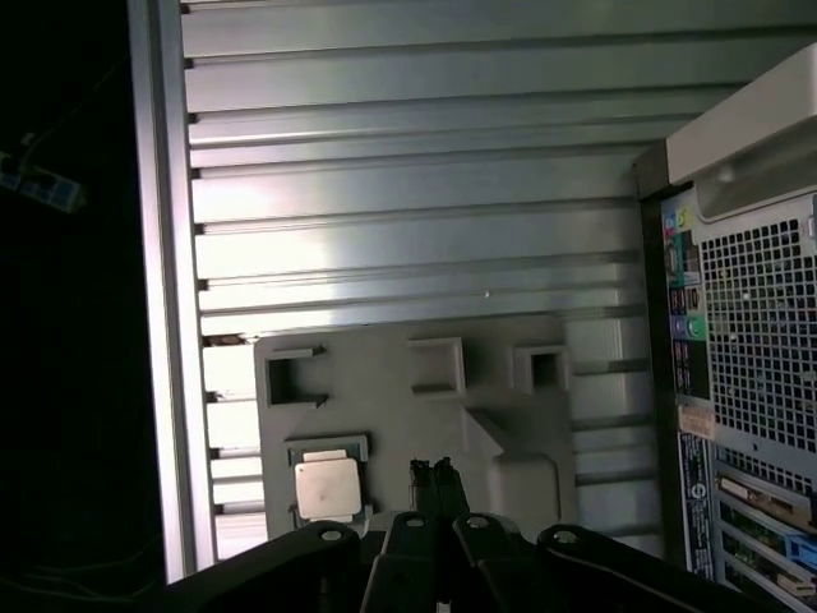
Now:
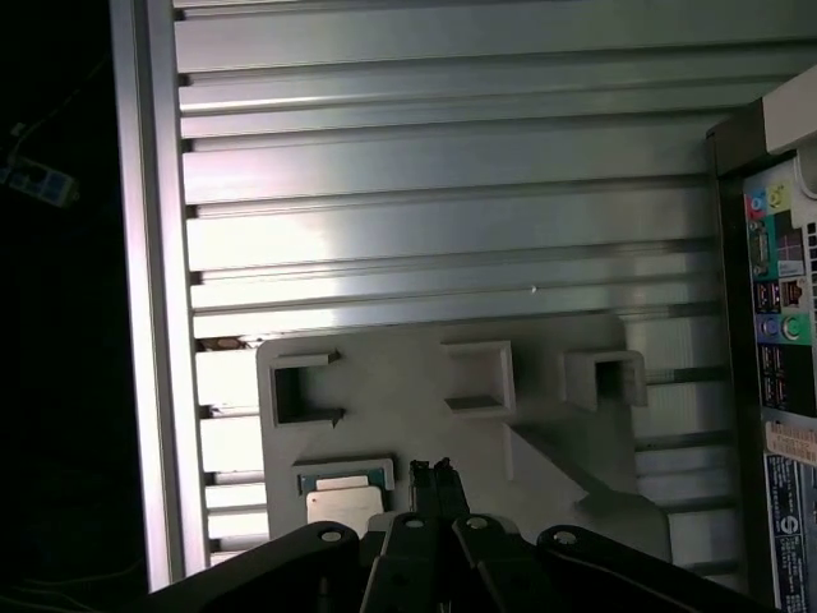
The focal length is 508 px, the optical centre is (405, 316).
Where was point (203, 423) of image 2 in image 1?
[209, 406]
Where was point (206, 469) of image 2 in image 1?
[211, 445]
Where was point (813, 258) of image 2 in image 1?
[706, 270]
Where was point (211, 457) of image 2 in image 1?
[215, 436]
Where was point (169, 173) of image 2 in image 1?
[180, 196]
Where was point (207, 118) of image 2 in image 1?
[213, 150]
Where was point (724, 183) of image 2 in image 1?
[644, 205]
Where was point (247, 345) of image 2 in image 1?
[245, 341]
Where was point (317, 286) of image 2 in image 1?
[305, 292]
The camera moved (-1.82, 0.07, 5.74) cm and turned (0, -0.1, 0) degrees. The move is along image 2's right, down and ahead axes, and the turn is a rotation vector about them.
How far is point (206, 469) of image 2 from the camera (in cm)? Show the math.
Match in image 1: (211, 445)
Lens distortion: small
Without the rotation = (211, 445) rotated by (0, 0.1, 0) degrees = (212, 445)
Shift in y = 445 − 469 = -24 px
Pixels from centre = 445 − 316 = 129 px
Depth = (focal length × move down − pixels from centre × move ahead) ÷ shift = (508 × 0.07 − 129 × 5.74) ÷ (-24) = (35.56 − 740.46) ÷ (-24) = -704.9 ÷ (-24) = 29.4 cm
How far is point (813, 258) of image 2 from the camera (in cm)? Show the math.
Match in image 1: (706, 270)
Lens distortion: small
Without the rotation = (706, 270) rotated by (0, 0.1, 0) degrees = (707, 270)
Shift in x = 707 − 813 = -106 px
Pixels from centre = 707 − 405 = 302 px
Depth = (focal length × move right − pixels from centre × move ahead) ÷ shift = (508 × (-1.82) − 302 × 5.74) ÷ (-106) = (-924.56 − 1733.48) ÷ (-106) = -2658.04 ÷ (-106) = 25.1 cm
